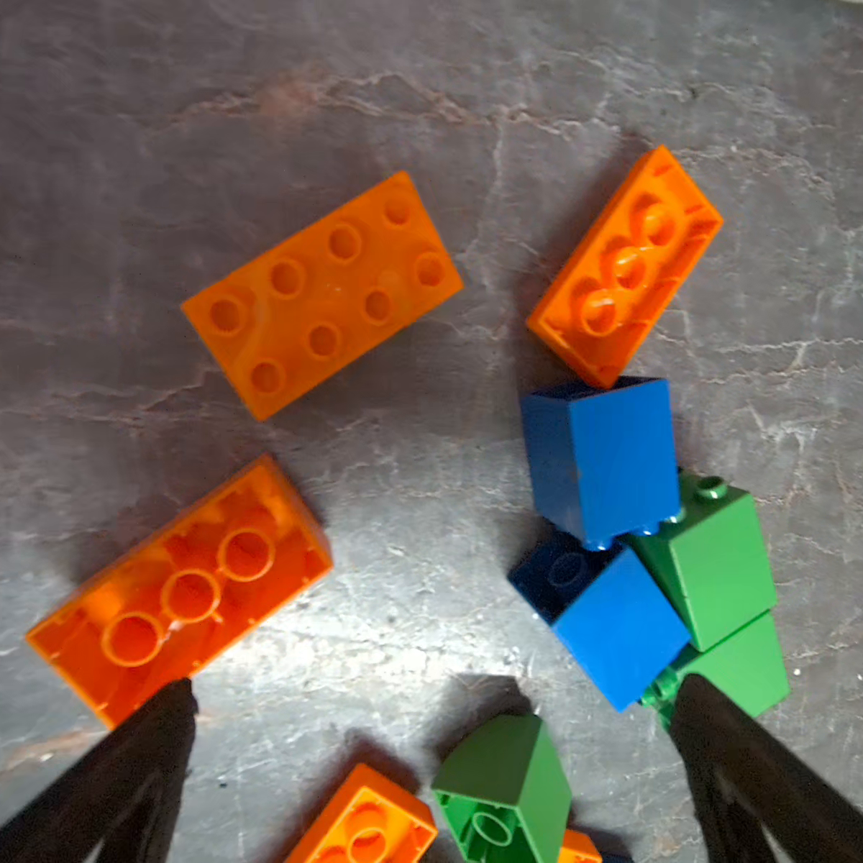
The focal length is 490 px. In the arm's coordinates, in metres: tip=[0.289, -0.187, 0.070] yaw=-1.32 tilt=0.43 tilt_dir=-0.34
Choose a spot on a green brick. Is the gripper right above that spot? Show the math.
Green brick: at (504, 795)
Going straight down, the gripper lands at: (379, 576)
Error right in the picture ≈ 0.032 m
Error up in the picture ≈ -0.057 m
Picture right, in the arm's axes = (cos(yaw), sin(yaw)) = (cos(-1.32), sin(-1.32)) = (0.248, -0.969)
Picture up, in the arm's axes = (-sin(yaw), cos(yaw)) = (0.969, 0.248)
Move = error right × picture right + error up × picture up = 0.032 × (0.248, -0.969) + (-0.057) × (0.969, 0.248) = (-0.047, -0.045) m
New position = tip + move = (0.289, -0.187) + (-0.047, -0.045) = (0.242, -0.232) m
Distance to move = √((-0.047)² + (-0.045)²) = 0.065 m
Lined up (within 0.02 m)? 0.065 ≥ 0.02, so no
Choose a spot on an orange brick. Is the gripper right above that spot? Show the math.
Orange brick: at (240, 552)
Going straight down, the gripper lands at: (379, 576)
Error right in the picture ≈ -0.039 m
Error up in the picture ≈ 0.018 m
Picture right, in the arm's axes = (cos(yaw), sin(yaw)) = (cos(-1.32), sin(-1.32)) = (0.248, -0.969)
Picture up, in the arm's axes = (-sin(yaw), cos(yaw)) = (0.969, 0.248)
Move = error right × picture right + error up × picture up = -0.039 × (0.248, -0.969) + 0.018 × (0.969, 0.248) = (0.008, 0.042) m
New position = tip + move = (0.289, -0.187) + (0.008, 0.042) = (0.297, -0.145) m
Distance to move = √(0.008² + 0.042²) = 0.043 m
Lined up (within 0.02 m)? 0.043 ≥ 0.02, so no
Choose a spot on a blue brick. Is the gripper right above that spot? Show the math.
Blue brick: at (600, 436)
Going straight down, the gripper lands at: (379, 576)
Error right in the picture ≈ 0.057 m
Error up in the picture ≈ 0.044 m
Picture right, in the arm's axes = (cos(yaw), sin(yaw)) = (cos(-1.32), sin(-1.32)) = (0.248, -0.969)
Picture up, in the arm's axes = (-sin(yaw), cos(yaw)) = (0.969, 0.248)
Move = error right × picture right + error up × picture up = 0.057 × (0.248, -0.969) + 0.044 × (0.969, 0.248) = (0.057, -0.044) m
New position = tip + move = (0.289, -0.187) + (0.057, -0.044) = (0.346, -0.231) m
Distance to move = √(0.057² + (-0.044)²) = 0.072 m
Lined up (within 0.02 m)? 0.072 ≥ 0.02, so no
